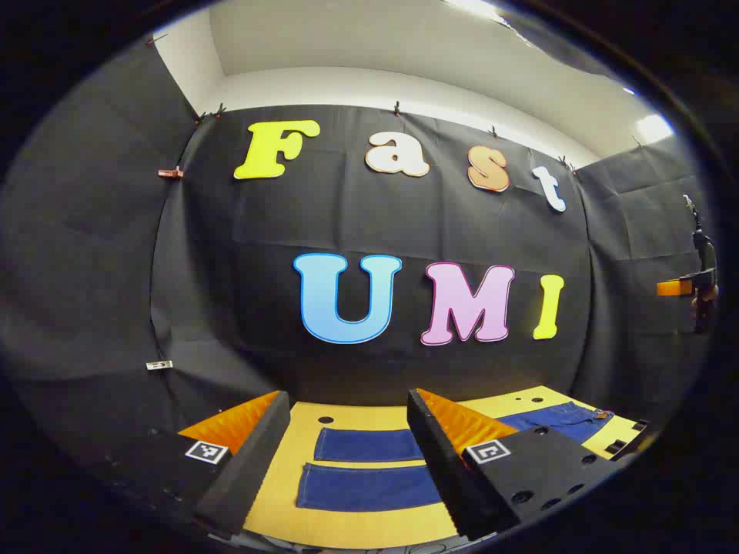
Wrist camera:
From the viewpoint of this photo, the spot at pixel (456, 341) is 0.767 meters away.
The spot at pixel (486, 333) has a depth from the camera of 0.756 meters.
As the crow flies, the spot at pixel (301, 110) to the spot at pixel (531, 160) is 1.028 meters.
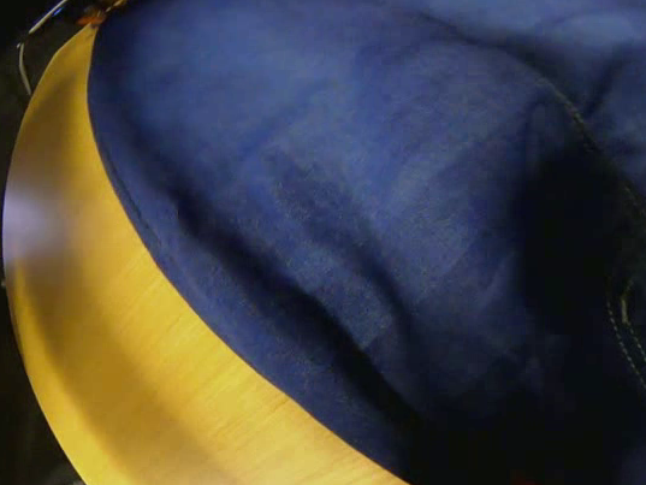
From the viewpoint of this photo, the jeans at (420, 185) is 0.137 meters away.
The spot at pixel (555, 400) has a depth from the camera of 0.108 meters.
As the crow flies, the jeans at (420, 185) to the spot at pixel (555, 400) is 0.104 meters.
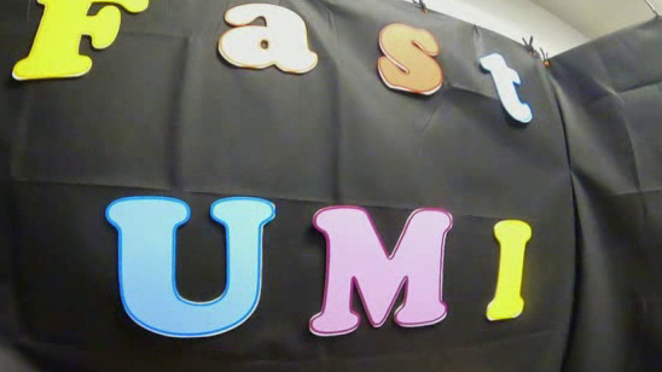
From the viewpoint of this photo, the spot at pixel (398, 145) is 0.873 meters away.
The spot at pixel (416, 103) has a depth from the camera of 0.923 meters.
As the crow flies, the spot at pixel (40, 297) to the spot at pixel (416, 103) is 0.970 meters.
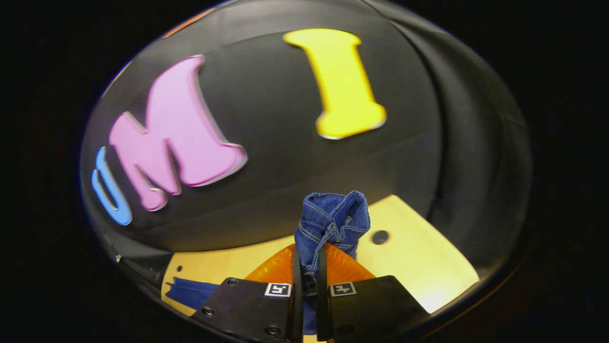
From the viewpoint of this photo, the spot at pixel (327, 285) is 0.069 meters away.
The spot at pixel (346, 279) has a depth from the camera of 0.072 meters.
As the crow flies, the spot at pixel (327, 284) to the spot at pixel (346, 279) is 0.012 meters.
